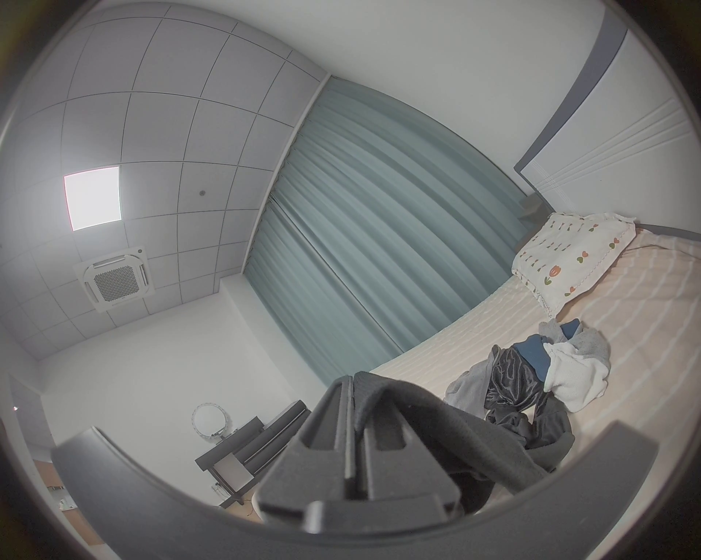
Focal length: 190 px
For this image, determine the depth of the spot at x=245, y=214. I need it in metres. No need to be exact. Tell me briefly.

The range from the camera to the spot at x=245, y=214 is 2.4 m.

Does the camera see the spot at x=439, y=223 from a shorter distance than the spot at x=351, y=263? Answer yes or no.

Yes

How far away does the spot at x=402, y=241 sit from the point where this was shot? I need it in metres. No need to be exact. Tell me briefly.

In camera coordinates, the spot at x=402, y=241 has a depth of 1.6 m.

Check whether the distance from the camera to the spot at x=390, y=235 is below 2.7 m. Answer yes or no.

Yes

